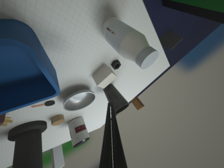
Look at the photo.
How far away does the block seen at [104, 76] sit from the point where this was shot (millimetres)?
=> It's 220 millimetres away.
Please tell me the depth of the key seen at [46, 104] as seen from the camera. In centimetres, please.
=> Maybe 22.7 centimetres.
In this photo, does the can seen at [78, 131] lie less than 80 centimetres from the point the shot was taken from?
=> Yes.
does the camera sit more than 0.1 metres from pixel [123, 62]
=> Yes.
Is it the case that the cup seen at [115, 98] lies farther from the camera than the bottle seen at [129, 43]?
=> Yes.
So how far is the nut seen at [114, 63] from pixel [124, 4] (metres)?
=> It comes to 0.122 metres.
